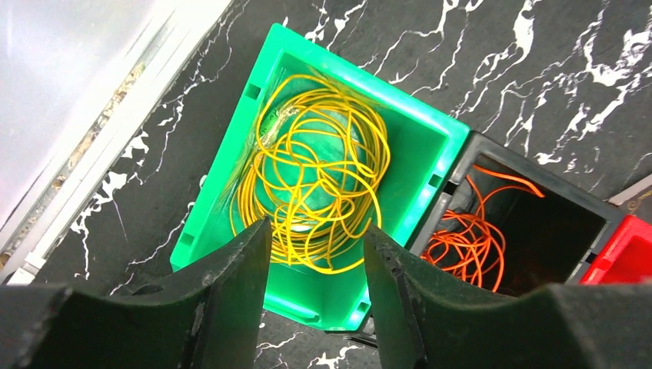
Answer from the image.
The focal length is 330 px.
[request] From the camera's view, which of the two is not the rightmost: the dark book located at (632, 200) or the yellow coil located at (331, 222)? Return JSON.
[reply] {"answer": "the yellow coil"}
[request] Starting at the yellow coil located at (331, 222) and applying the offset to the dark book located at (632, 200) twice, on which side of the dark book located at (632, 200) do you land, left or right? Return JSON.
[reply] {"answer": "right"}
